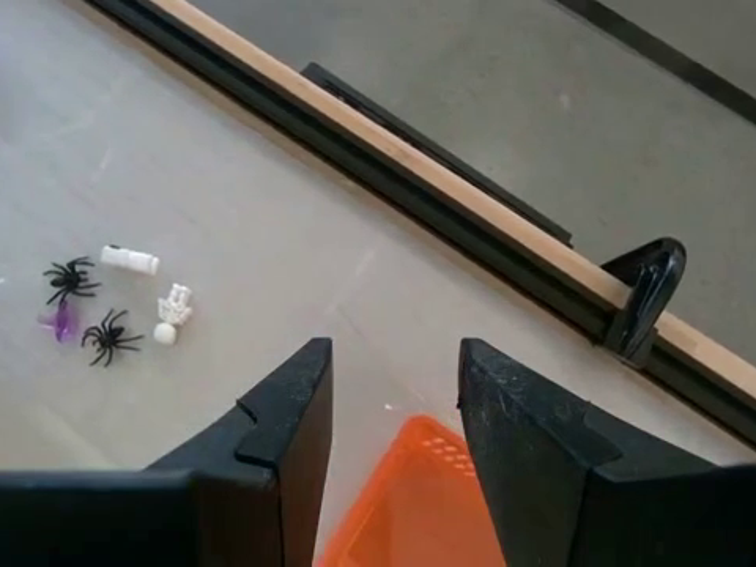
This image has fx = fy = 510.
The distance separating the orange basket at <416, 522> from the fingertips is 0.202 m.
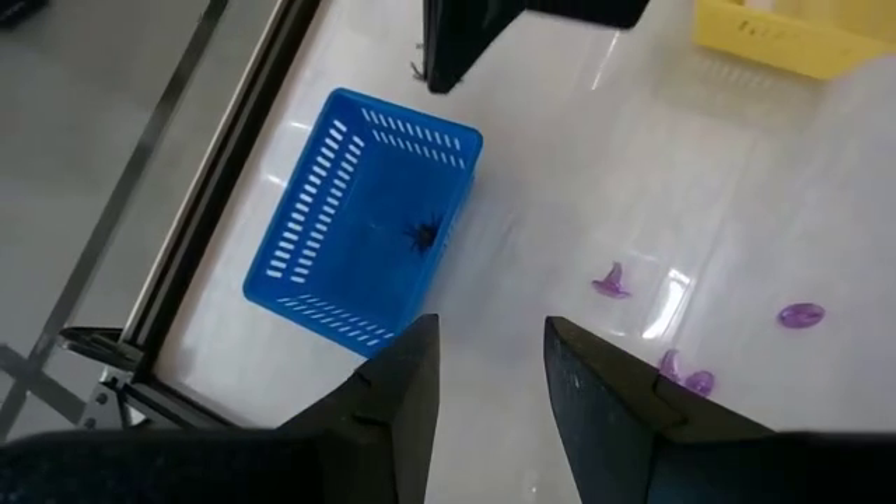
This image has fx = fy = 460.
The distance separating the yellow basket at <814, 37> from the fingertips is 0.279 m.
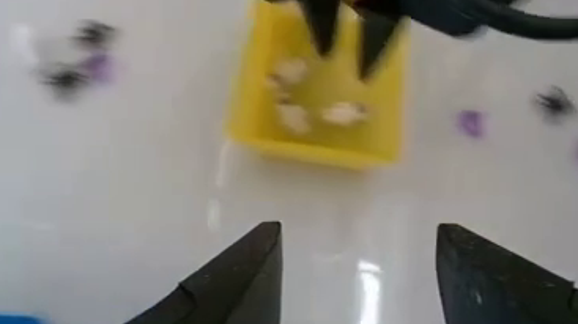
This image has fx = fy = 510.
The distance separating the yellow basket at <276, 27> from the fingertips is 0.333 m.
